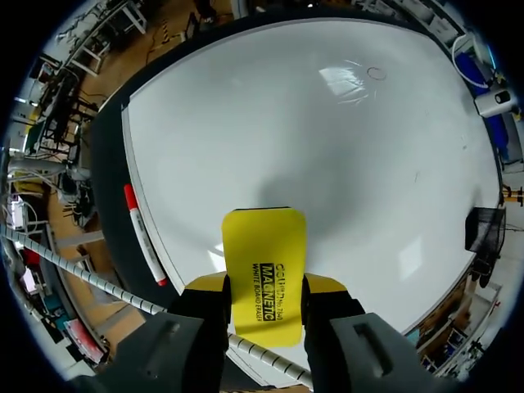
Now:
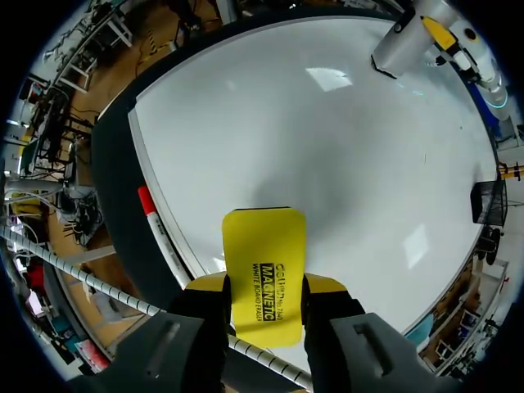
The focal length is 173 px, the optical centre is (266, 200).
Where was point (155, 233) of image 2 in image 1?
[135, 228]
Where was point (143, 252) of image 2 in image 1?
[126, 243]
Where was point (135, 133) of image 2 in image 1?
[126, 132]
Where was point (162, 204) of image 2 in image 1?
[143, 202]
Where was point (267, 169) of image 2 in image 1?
[234, 180]
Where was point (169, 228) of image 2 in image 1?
[148, 225]
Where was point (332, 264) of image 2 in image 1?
hidden
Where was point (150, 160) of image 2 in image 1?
[135, 160]
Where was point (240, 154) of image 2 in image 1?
[211, 162]
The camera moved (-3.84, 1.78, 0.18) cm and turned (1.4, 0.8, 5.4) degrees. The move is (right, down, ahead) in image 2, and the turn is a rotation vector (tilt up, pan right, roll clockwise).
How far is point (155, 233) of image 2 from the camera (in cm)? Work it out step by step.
Match in image 1: (135, 228)
Lens distortion: too large to triangulate
Estimated depth ≈ 17.4 cm
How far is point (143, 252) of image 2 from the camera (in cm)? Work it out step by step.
Match in image 1: (126, 243)
Lens distortion: too large to triangulate
Estimated depth ≈ 17.9 cm
